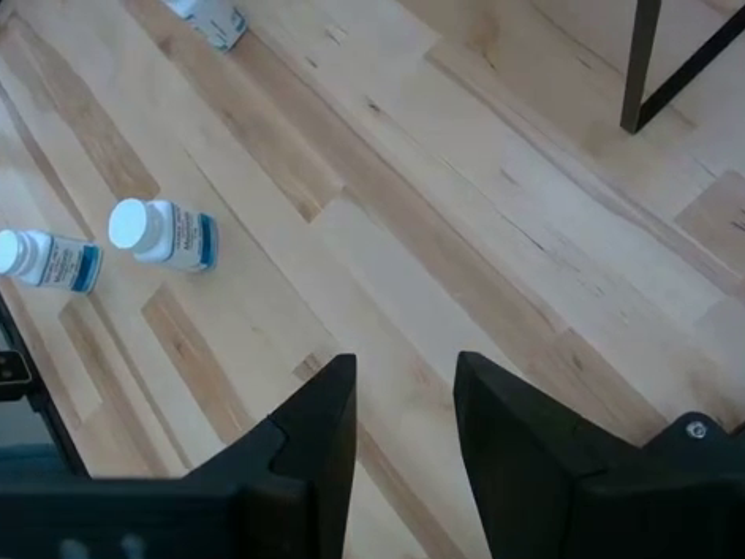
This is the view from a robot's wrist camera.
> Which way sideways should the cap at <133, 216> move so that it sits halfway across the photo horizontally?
right
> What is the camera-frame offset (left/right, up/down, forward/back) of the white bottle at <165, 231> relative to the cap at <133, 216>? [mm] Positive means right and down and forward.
(19, 11, 12)
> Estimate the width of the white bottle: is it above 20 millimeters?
Yes.
